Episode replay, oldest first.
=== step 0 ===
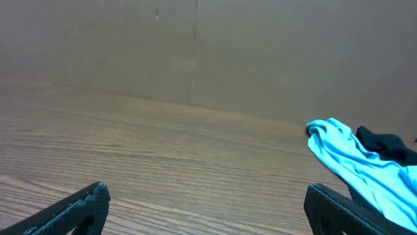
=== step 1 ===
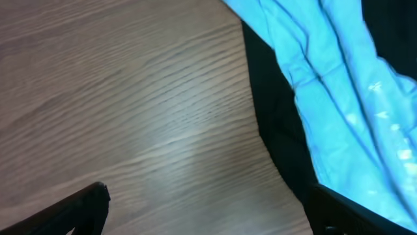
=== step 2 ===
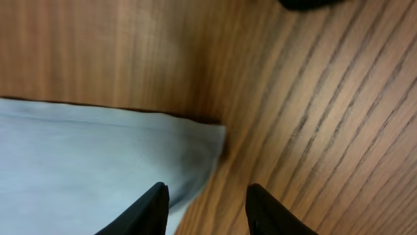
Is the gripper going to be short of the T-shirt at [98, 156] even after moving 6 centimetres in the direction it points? nope
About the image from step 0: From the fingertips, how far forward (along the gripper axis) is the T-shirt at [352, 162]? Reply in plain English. The T-shirt at [352, 162] is 27.7 centimetres ahead.
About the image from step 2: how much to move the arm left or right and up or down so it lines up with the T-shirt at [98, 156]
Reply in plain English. About 6.1 centimetres to the left and 0.2 centimetres up.
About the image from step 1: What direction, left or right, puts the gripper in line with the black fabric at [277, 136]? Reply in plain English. Right for the black fabric at [277, 136].
